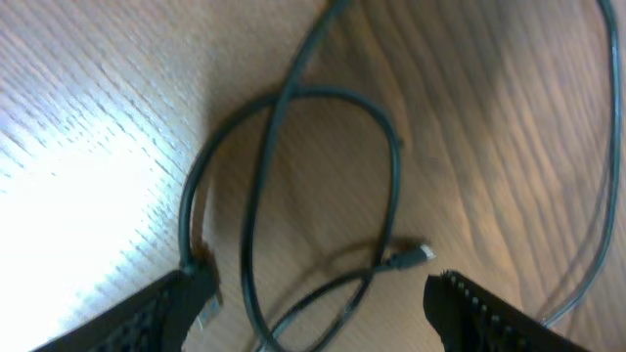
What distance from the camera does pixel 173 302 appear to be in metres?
0.085

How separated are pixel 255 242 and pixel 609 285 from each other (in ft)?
0.899

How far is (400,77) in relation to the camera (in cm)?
15.2

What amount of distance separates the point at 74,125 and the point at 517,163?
22.1 cm

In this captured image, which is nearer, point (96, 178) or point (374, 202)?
point (96, 178)

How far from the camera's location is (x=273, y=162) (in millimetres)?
145

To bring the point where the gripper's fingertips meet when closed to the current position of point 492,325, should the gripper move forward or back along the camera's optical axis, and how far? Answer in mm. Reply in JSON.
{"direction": "back", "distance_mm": 27}

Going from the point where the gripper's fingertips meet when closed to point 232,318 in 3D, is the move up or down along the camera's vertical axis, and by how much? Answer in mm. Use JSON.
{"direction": "down", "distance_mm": 38}

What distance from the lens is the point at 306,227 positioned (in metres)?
0.158

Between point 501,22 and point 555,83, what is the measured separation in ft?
0.171

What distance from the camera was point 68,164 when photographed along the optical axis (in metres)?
0.123

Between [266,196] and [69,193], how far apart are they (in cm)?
7.9

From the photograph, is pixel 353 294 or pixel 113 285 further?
pixel 353 294

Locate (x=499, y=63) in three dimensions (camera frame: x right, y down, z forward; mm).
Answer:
(96, -59, 164)

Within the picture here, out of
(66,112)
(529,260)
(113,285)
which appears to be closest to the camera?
(66,112)

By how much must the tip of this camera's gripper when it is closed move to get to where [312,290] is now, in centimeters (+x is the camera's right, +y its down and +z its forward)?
(-0.1, 2.7, 7.3)

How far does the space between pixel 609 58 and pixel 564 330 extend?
0.197 metres

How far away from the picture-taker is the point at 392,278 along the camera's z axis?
0.594ft

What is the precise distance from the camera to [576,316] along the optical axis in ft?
0.786

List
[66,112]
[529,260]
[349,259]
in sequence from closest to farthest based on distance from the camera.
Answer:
[66,112] < [349,259] < [529,260]

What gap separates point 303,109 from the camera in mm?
143

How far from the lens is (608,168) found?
0.681 ft

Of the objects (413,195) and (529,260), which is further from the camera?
(529,260)

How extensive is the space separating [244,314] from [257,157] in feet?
0.266

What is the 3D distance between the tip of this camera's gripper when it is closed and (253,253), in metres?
0.065

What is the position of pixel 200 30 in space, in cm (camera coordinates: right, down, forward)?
(-4.5, -5.7, 12.4)

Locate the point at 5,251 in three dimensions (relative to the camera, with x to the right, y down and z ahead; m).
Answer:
(-0.123, 0.030, 0.125)
